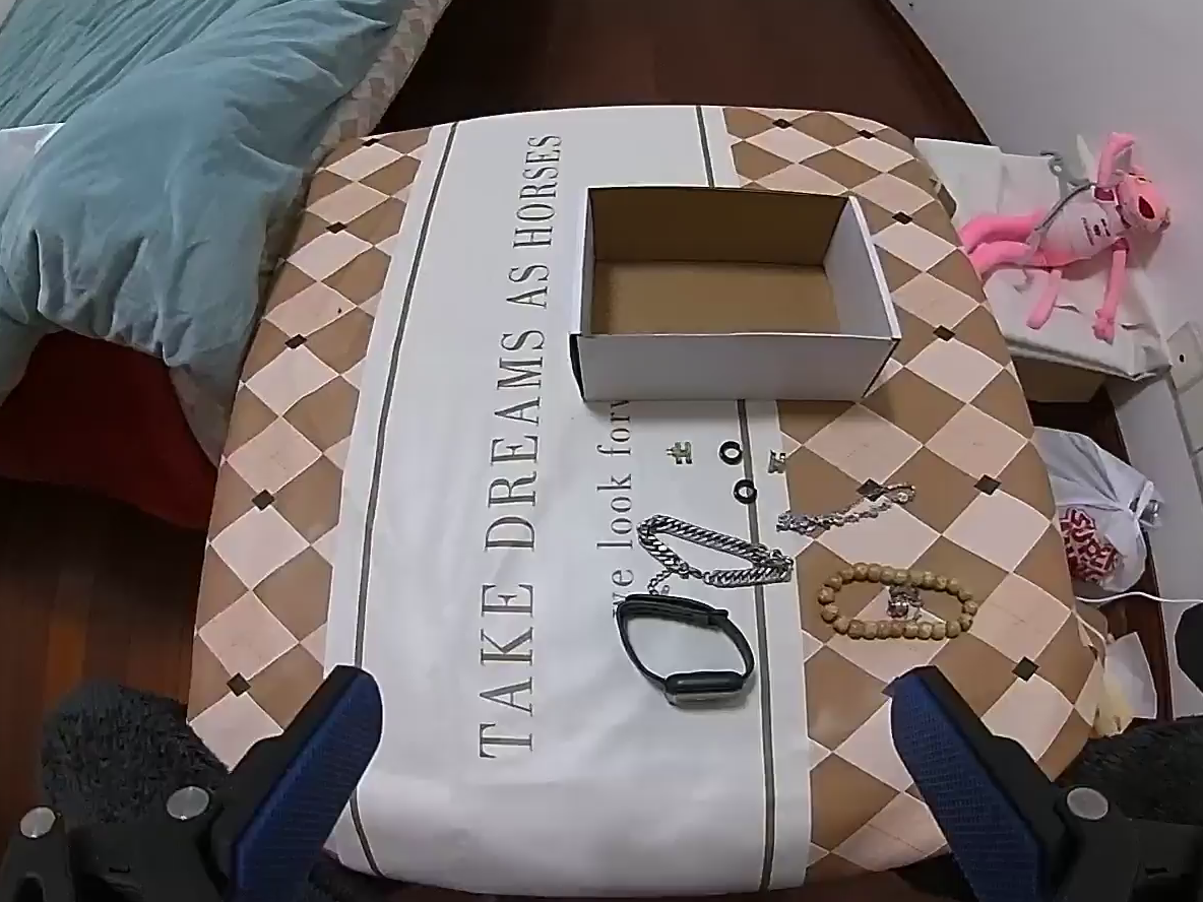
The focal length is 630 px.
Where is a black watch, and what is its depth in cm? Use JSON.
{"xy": [692, 686], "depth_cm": 31.0}
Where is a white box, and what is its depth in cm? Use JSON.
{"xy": [709, 292], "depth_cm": 41.2}
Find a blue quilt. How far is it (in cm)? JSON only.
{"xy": [196, 44], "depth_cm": 35.6}
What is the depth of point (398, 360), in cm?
39.4
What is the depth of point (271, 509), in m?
0.354
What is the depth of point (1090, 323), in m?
0.719
